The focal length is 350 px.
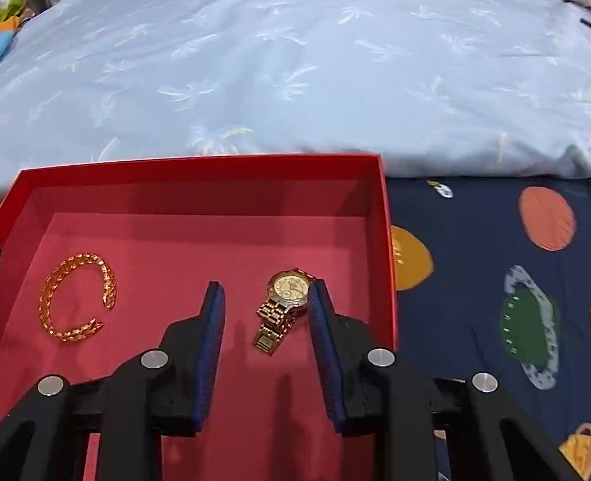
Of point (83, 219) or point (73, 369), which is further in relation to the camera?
point (83, 219)

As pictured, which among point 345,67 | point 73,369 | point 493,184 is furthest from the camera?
point 345,67

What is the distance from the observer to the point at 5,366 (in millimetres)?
159

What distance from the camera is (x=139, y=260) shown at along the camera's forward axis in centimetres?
19.8

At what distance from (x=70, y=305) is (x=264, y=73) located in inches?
8.60

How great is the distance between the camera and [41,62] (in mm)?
342

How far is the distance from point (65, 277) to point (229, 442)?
0.149m

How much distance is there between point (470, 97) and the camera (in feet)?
0.705

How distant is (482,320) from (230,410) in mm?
133

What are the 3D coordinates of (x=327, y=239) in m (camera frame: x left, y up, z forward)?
(-0.018, 0.001, 0.195)

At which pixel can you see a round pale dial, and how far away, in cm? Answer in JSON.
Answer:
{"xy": [290, 287], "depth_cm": 17.4}

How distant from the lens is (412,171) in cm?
20.2

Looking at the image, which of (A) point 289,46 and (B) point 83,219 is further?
(A) point 289,46

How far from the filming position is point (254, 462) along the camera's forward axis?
0.135 m

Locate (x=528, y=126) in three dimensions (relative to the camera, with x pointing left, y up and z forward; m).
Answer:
(-0.165, 0.074, 0.195)

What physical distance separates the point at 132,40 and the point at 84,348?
34.3 cm

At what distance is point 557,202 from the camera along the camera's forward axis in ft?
0.621

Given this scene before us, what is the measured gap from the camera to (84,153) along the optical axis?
21.8 centimetres
